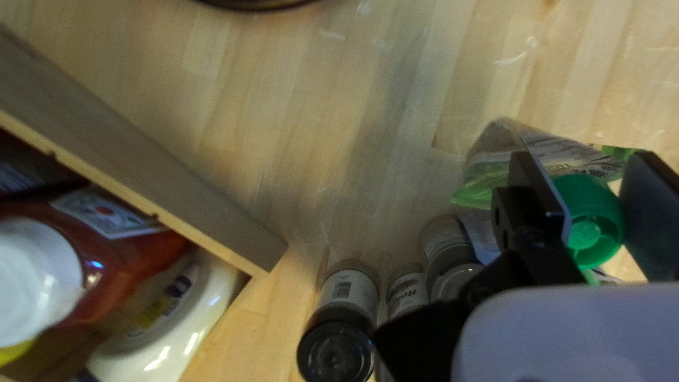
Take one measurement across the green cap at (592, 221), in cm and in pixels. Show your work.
True size: about 3.1 cm
Edge pixels: (582, 174), (602, 262)
Apparent size = sqrt((602 - 582)^2 + (262 - 174)^2) = 90 px
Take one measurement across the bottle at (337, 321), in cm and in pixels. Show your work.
True size: about 3.7 cm
Edge pixels: (309, 319), (373, 324)
Apparent size = sqrt((373 - 309)^2 + (324 - 319)^2) = 64 px
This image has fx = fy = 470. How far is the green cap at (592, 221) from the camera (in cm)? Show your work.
Depth = focal length * true size / apparent size = 470 * 3.1 / 90 = 16.2 cm
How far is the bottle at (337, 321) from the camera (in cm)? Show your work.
Depth = focal length * true size / apparent size = 470 * 3.7 / 64 = 27.2 cm
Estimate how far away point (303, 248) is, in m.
0.36
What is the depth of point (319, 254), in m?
0.36
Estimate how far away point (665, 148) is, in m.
0.36
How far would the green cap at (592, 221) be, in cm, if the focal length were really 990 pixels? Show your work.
Depth = focal length * true size / apparent size = 990 * 3.1 / 90 = 34.1 cm
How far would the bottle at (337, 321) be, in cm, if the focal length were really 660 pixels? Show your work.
Depth = focal length * true size / apparent size = 660 * 3.7 / 64 = 38.2 cm
